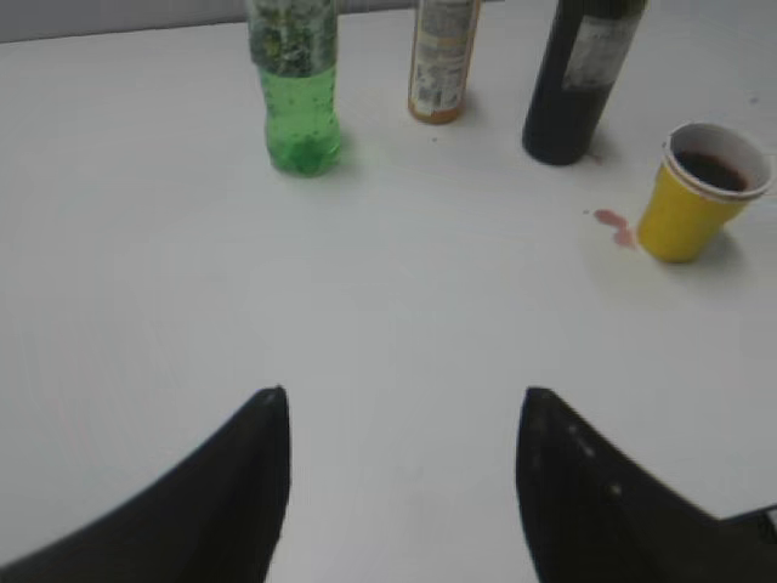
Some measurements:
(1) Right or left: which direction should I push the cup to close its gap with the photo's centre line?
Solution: left
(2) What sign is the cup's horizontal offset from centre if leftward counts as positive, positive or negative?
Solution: negative
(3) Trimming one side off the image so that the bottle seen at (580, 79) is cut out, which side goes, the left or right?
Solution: right
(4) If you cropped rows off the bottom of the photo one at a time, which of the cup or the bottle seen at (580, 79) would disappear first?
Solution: the cup
